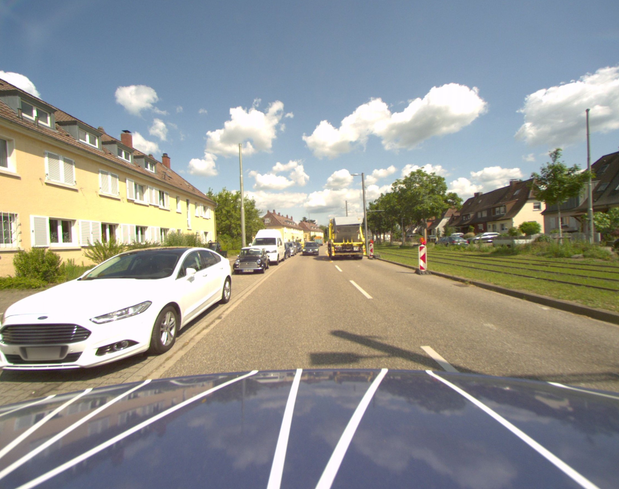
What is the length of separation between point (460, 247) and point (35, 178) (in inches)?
1187

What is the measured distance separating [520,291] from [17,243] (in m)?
17.3

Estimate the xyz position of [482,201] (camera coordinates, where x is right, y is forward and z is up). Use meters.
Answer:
(33.95, 51.23, 8.44)

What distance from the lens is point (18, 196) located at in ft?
31.2

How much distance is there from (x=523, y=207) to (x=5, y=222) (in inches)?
2017

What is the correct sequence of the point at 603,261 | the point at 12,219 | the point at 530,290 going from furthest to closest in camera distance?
1. the point at 603,261
2. the point at 12,219
3. the point at 530,290

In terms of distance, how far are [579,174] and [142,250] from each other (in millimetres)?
26011

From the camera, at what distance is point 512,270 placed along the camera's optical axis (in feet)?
37.6

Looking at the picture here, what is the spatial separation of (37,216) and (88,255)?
2857 millimetres

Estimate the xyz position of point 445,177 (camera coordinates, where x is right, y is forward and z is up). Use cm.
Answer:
(1812, 3462, 904)

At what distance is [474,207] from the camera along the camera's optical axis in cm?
5250

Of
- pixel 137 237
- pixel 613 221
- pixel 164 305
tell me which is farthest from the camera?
pixel 613 221

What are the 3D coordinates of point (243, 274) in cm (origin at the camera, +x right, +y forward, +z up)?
(-343, 1285, -155)

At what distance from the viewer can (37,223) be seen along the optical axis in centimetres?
1008

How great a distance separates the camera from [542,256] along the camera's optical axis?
51.4ft

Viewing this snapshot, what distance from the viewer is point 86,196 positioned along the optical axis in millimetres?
12475

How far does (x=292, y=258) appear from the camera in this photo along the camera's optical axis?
24.2 meters

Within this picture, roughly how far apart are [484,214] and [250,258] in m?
48.3

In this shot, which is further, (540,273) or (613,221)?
(613,221)

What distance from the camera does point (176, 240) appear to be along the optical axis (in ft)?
53.9

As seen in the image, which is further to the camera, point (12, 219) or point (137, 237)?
point (137, 237)

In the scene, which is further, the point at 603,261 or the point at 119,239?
the point at 119,239

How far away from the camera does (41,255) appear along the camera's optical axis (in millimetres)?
9033
